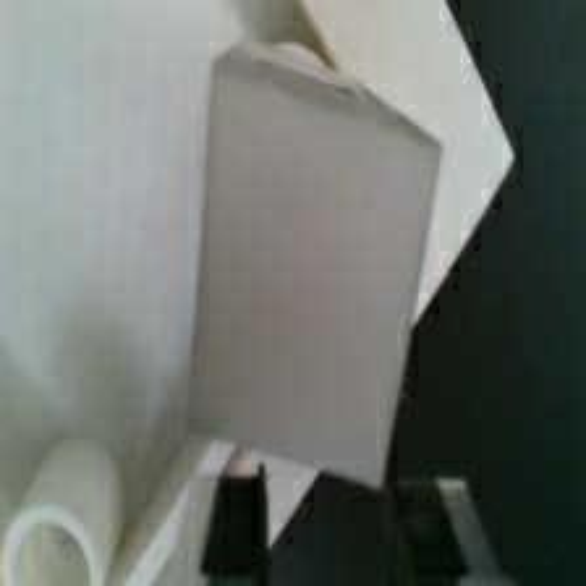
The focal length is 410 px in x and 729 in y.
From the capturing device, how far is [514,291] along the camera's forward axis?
0.526 feet

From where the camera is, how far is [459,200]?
122mm

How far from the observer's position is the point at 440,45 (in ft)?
0.372

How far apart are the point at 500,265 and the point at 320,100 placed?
12.8 centimetres

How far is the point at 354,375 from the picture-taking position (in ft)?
0.200

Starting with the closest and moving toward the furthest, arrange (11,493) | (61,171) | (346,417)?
(346,417), (61,171), (11,493)

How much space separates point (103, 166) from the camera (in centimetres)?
13.9

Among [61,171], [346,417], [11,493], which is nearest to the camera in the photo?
[346,417]

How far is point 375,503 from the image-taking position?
6.92 inches

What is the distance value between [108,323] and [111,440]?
2.8cm

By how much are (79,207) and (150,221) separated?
0.023m

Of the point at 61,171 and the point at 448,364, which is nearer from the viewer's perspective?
the point at 61,171

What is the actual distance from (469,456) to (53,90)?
0.173m

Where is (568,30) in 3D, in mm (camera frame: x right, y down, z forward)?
(94, -50, 143)

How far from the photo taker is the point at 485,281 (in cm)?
15.9

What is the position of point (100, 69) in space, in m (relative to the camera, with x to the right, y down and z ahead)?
(-0.063, -0.040, 0.133)

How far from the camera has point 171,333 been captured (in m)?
0.152

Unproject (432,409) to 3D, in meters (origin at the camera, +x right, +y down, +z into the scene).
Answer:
(0.055, 0.028, 0.169)

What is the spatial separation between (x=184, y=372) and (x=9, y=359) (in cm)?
6.3

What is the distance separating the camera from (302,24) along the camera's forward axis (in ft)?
0.435

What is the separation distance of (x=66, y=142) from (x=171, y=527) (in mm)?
79

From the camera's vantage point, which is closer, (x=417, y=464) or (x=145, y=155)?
(x=145, y=155)

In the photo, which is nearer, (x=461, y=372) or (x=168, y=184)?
(x=168, y=184)
